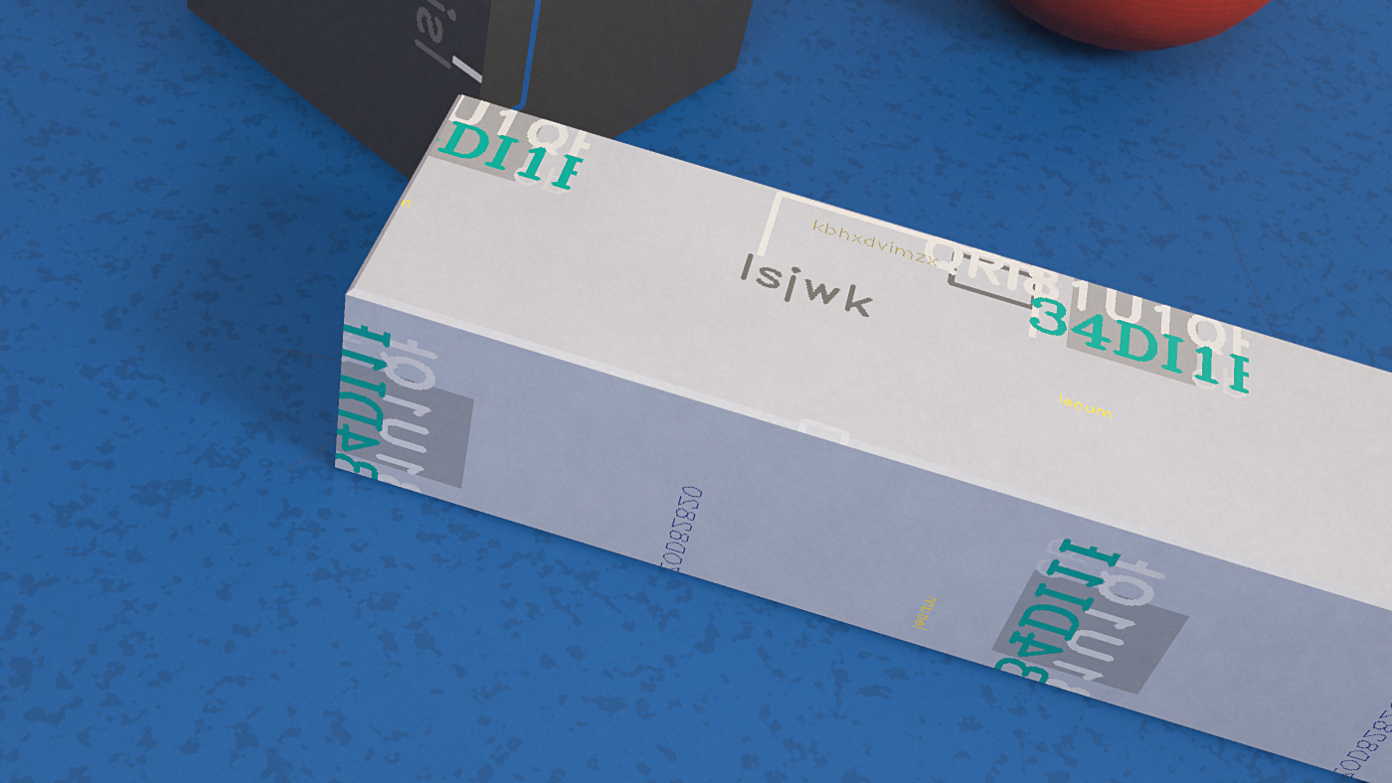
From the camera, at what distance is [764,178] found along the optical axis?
32.4 cm

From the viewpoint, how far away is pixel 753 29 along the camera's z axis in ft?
1.166

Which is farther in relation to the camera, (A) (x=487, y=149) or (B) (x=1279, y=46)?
(B) (x=1279, y=46)

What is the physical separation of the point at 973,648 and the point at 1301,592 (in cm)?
4.7

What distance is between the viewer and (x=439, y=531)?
25.5 centimetres

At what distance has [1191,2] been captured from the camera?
0.340 meters

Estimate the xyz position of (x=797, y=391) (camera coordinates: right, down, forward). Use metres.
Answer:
(0.014, 0.000, 0.235)

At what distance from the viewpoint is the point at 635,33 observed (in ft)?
1.003

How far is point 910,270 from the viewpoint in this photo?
10.09 inches

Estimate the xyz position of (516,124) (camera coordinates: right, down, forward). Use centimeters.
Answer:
(-2.7, -4.0, 26.2)

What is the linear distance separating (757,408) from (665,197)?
1.65 inches

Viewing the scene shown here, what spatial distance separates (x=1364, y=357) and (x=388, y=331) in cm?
18.4

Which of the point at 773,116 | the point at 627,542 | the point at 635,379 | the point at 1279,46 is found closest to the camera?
the point at 635,379

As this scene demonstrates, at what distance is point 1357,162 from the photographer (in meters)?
0.364

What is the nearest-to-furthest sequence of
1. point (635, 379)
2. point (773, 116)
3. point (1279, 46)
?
point (635, 379)
point (773, 116)
point (1279, 46)

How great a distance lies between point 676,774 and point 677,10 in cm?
14.2

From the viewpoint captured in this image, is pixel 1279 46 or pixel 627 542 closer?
pixel 627 542

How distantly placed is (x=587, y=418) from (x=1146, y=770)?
0.307 ft

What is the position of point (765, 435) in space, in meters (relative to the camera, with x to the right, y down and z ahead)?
(0.009, 0.006, 0.233)

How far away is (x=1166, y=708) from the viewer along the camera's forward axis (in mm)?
253

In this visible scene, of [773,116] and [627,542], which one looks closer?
[627,542]

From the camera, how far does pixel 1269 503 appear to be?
23.7 cm

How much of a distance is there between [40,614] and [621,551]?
0.261 feet
